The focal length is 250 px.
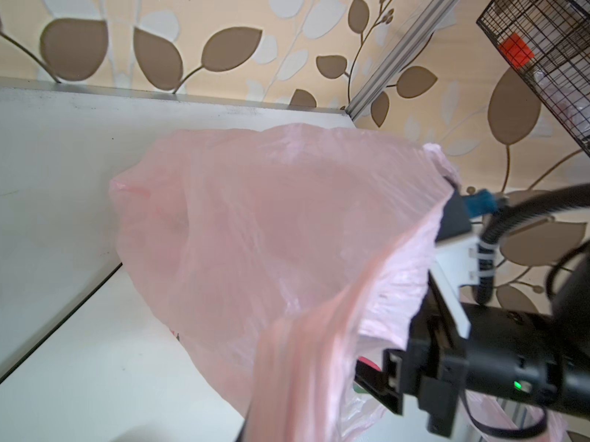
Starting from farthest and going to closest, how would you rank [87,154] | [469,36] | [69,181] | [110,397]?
[469,36] > [87,154] > [69,181] > [110,397]

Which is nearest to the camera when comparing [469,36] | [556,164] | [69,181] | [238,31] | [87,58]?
[69,181]

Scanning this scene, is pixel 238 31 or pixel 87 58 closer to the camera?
pixel 87 58

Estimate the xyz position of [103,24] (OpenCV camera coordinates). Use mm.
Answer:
(-254, -243, 312)

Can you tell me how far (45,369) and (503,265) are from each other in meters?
0.783

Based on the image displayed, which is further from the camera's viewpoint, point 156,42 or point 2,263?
point 156,42

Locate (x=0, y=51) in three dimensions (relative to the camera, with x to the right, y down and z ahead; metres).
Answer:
(-0.363, -0.195, 0.286)

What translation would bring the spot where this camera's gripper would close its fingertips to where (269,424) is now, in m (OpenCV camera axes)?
(-0.002, -0.004, -0.034)

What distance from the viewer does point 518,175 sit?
0.531 meters

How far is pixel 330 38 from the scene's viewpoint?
51.0 centimetres

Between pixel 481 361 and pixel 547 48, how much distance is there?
1.573ft

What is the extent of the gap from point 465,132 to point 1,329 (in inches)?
31.63

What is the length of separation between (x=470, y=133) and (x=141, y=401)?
0.734 m

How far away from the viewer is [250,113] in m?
0.502

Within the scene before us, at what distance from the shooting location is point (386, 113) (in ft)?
2.325

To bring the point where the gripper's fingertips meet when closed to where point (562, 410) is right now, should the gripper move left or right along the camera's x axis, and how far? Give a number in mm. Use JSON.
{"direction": "right", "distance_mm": 161}

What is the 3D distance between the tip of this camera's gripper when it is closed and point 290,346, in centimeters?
1.6

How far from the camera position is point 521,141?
1.699 ft

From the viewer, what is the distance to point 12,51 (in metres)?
0.291

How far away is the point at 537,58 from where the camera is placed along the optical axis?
15.57 inches

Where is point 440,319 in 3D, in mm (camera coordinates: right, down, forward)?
(89, 57, 156)

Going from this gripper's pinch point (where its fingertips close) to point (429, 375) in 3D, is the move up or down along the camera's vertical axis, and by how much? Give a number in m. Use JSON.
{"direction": "down", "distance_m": 0.034}

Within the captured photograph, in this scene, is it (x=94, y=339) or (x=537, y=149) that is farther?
(x=537, y=149)

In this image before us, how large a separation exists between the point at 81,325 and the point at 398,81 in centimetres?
78.9

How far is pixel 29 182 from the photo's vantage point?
0.261 m

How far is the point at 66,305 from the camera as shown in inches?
9.23

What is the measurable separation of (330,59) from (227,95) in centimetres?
24.5
